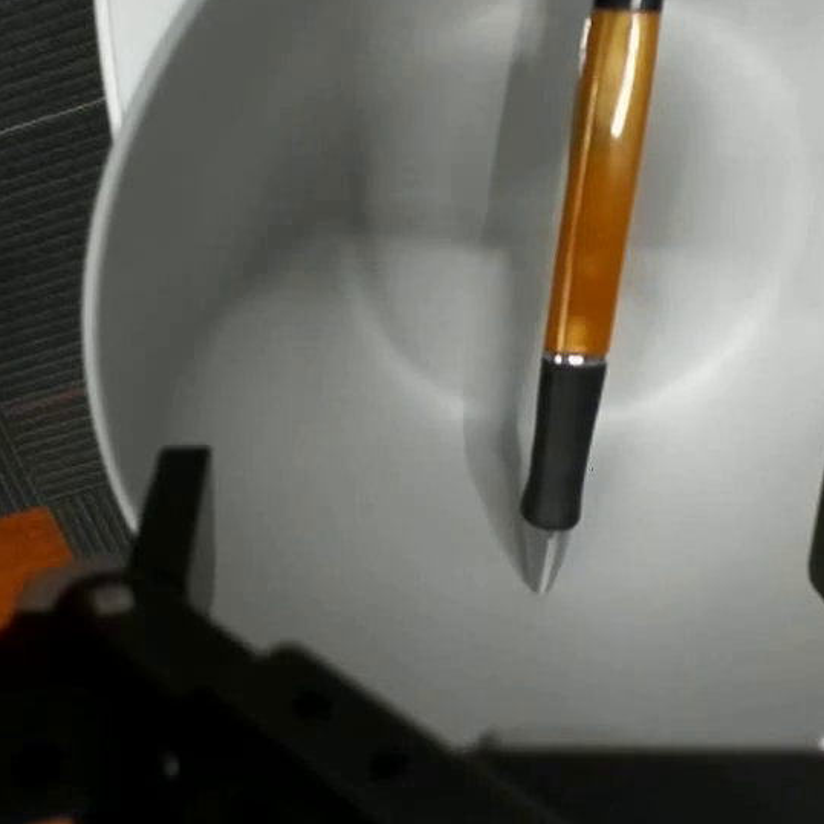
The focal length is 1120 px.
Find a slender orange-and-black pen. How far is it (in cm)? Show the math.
Location: (607, 185)
Edge pixels: (562, 188), (635, 198)
Size in pixels = √((635 - 562)² + (198 - 188)²) = 74 px
True size ≈ 1.3 cm
Depth = focal length · true size / size in pixels = 1120 · 1.3 / 74 = 19.7 cm
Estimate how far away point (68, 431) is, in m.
1.106
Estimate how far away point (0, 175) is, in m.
0.982
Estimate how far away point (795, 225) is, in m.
0.225
